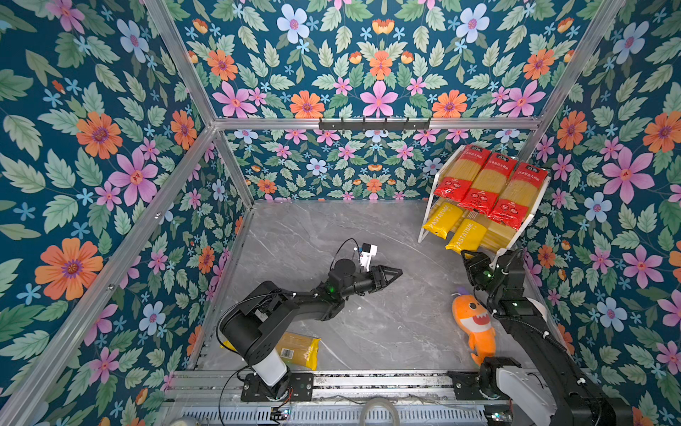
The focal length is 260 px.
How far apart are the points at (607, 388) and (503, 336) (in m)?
0.272
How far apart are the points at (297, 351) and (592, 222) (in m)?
0.967
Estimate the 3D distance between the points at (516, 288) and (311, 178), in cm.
88.5
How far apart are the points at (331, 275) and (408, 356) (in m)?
0.385
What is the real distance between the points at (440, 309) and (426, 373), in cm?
21.2
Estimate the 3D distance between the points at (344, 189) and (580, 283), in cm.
93.7
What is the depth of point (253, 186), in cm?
121.1
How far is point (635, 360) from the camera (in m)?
0.654
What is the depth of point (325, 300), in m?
0.652
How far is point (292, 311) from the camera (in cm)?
48.8
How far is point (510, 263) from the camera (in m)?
0.607
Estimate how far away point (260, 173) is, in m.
1.148
